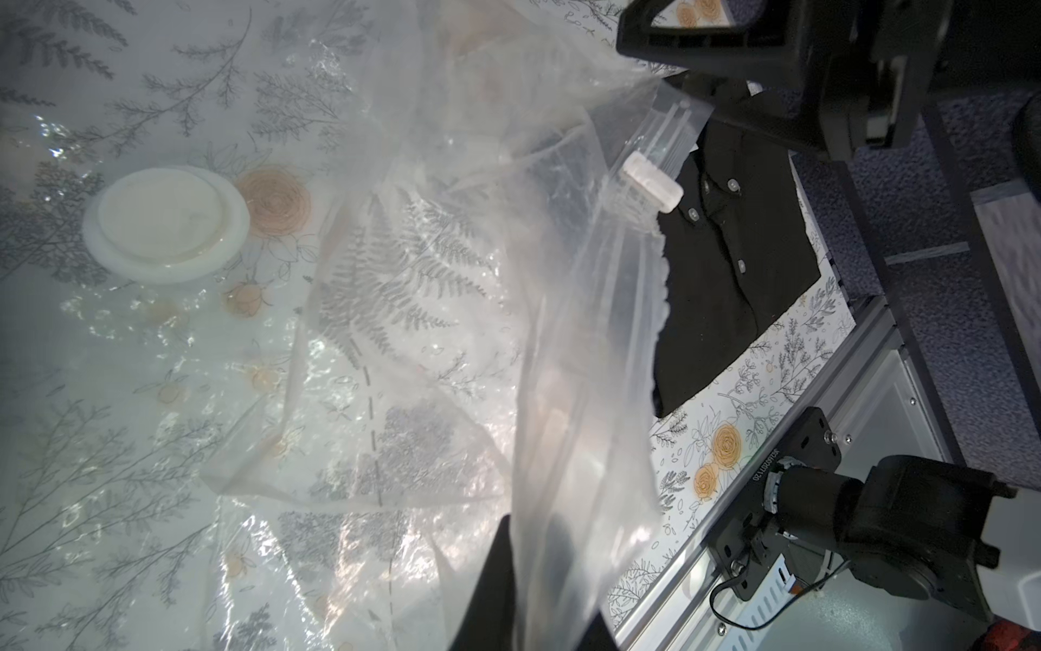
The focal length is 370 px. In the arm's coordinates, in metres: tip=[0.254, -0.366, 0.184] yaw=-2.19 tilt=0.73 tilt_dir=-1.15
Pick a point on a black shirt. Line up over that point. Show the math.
Black shirt: pixel (739, 251)
Going straight down, the gripper lands at: (423, 438)
Offset right in the picture ≈ 0.284 m
Offset up in the picture ≈ 0.148 m
Picture right, in the arm's axes = (cos(yaw), sin(yaw)) = (cos(-2.19), sin(-2.19)) = (-0.580, -0.814)
Picture up, in the arm's axes = (-sin(yaw), cos(yaw)) = (0.814, -0.580)
Move = offset right · picture right + offset up · picture up = 0.284 · (-0.580, -0.814) + 0.148 · (0.814, -0.580) = (-0.044, -0.317) m
Target = tip + move = (0.254, -0.366) + (-0.044, -0.317) = (0.210, -0.683) m
Distance to move = √((-0.044)² + (-0.317)²) = 0.320 m
Lined up to begin with (within 0.02 m)? 0.320 ≥ 0.02, so no
